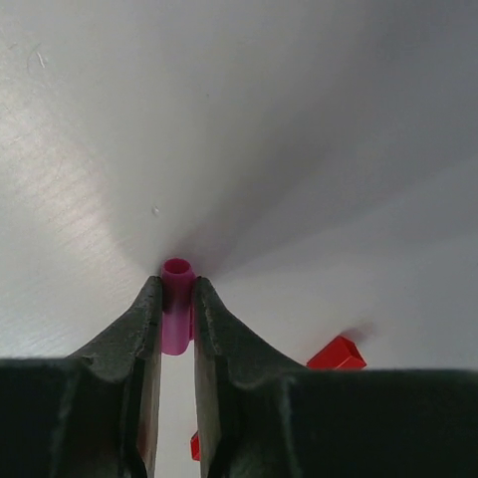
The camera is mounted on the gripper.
Check the distance from my fingertips to the magenta cap. Use a full sentence.
The straight-line distance between the gripper tips and the magenta cap is 0.4 in.
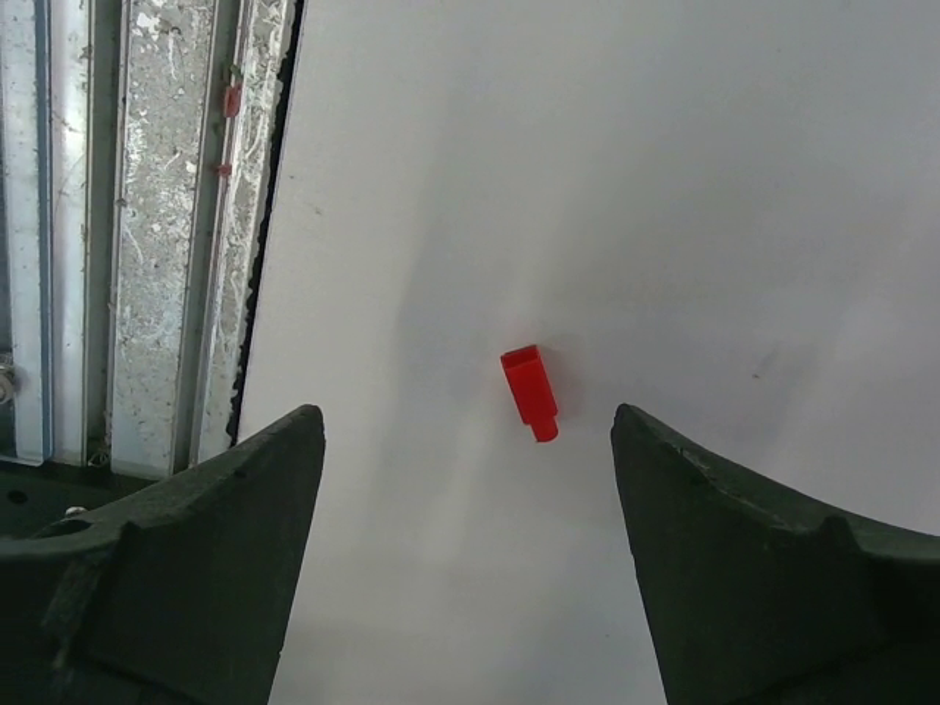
Check the distance from my fingertips to the red cap at <523, 367>. Use a full sentence.
The straight-line distance between the gripper tips and the red cap at <523, 367> is 1.9 in.
